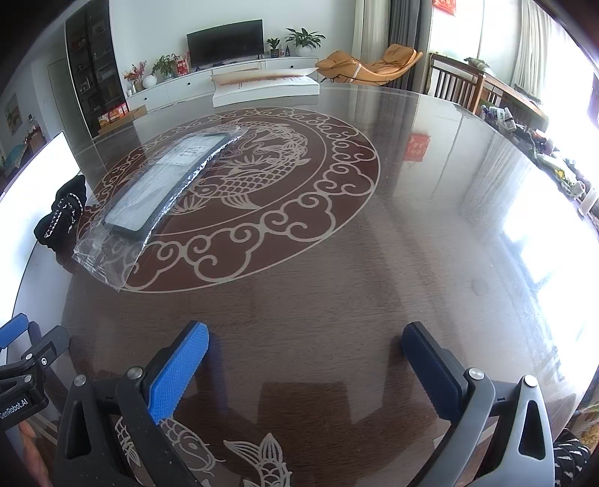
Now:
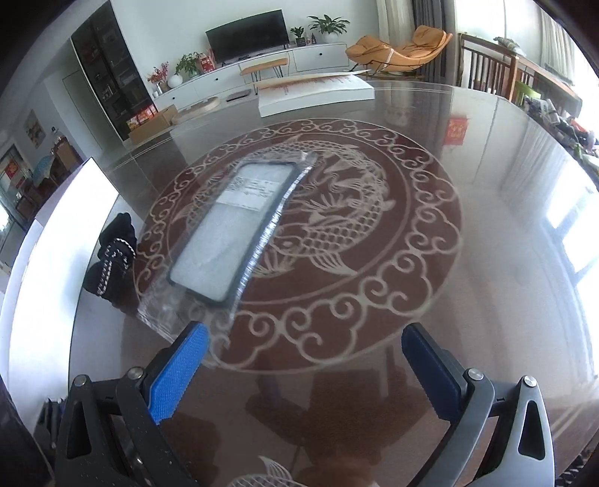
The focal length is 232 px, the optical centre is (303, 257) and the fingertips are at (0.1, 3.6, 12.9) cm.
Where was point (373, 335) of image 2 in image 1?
[268, 257]
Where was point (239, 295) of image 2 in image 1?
[153, 227]
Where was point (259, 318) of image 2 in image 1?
[167, 245]
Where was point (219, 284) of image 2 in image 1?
[140, 219]
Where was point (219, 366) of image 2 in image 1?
[123, 289]
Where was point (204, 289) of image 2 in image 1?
[127, 224]
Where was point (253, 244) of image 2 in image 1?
[175, 188]
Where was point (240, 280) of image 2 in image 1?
[157, 215]
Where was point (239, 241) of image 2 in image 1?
[165, 187]
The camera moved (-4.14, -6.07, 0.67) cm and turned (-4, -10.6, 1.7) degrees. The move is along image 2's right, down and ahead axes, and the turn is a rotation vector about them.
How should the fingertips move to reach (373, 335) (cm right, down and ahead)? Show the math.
Same point in image 1: (268, 257)
Lens distortion: small
Corrected for the turn = (268, 257) rotated by (4, 10.6, -1.7) degrees = (311, 241)
Disparity in y = 241 − 335 = -94 px
Pixels from centre = 241 − 257 = -16 px
Depth = (focal length × move down − pixels from centre × move ahead) / disparity = (232 × (-6.07) − (-16) × 0.67) / (-94) = (-1408.24 − (-10.72)) / (-94) = -1397.52 / (-94) = 14.9 cm
Right of the camera ≈ 4.9 cm
Down from the camera ≈ 5.4 cm
Offset = (right, down, depth) − fingertips = (4.9, 5.4, 14.9) − (0.1, 3.6, 12.9) = (4.8, 1.8, 2.0) cm
Would the fingertips close on that exact spot? no
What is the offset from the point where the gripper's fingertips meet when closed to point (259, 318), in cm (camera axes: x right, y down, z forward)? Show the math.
Same point in image 1: (167, 245)
Lens distortion: noticeable, but triangulation still works here
Corrected for the turn = (167, 245) rotated by (4, 10.6, -1.7) degrees = (219, 233)
Disparity in y = 233 − 318 = -85 px
Pixels from centre = 233 − 257 = -24 px
Depth = (focal length × move down − pixels from centre × move ahead) / disparity = (232 × (-6.07) − (-24) × 0.67) / (-85) = (-1408.24 − (-16.08)) / (-85) = -1392.16 / (-85) = 16.4 cm
Right of the camera = (x − centre x) × depth / focal length = (259 − 303) × 16.4 / 232 = -3.1 cm
Down from the camera = (y − centre y) × depth / focal length = (318 − 257) × 16.4 / 232 = 4.3 cm
Offset = (right, down, depth) − fingertips = (-3.1, 4.3, 16.4) − (0.1, 3.6, 12.9) = (-3.2, 0.7, 3.5) cm
Would the fingertips close on that exact spot? no
